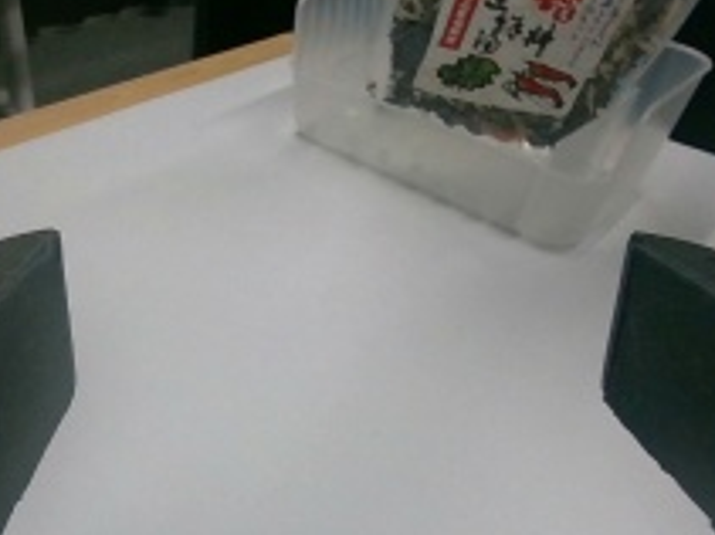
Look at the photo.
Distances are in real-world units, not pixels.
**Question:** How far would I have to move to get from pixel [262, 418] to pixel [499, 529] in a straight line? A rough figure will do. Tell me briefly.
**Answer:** Straight-line distance, pixel [262, 418] to pixel [499, 529]: 102 mm.

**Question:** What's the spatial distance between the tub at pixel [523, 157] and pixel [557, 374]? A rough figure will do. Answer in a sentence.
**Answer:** The Euclidean distance from the tub at pixel [523, 157] to pixel [557, 374] measures 133 mm.

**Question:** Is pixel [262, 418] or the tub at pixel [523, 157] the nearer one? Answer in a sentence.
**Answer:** Of pixel [262, 418] and the tub at pixel [523, 157], the lower depth value goes to pixel [262, 418].

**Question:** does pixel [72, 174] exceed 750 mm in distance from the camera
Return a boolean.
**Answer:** False

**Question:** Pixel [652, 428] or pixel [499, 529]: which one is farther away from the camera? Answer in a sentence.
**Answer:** Comparing pixel [499, 529] and pixel [652, 428], the more distant object is pixel [499, 529].

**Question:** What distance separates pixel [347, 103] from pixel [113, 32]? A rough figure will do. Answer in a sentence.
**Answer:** The Euclidean distance from pixel [347, 103] to pixel [113, 32] measures 2186 mm.

